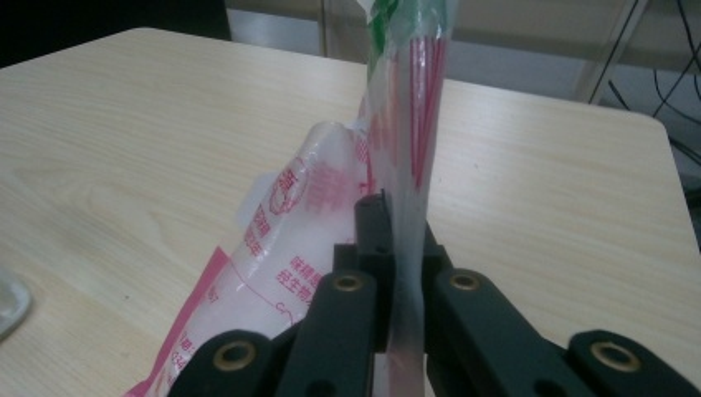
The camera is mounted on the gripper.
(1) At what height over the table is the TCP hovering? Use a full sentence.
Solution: To bring its tips level with the table, the hand must descend 110mm.
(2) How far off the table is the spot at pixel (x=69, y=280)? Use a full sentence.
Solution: The spot at pixel (x=69, y=280) is 0mm above the table.
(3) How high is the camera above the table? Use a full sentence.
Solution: The camera is 189mm above the table.
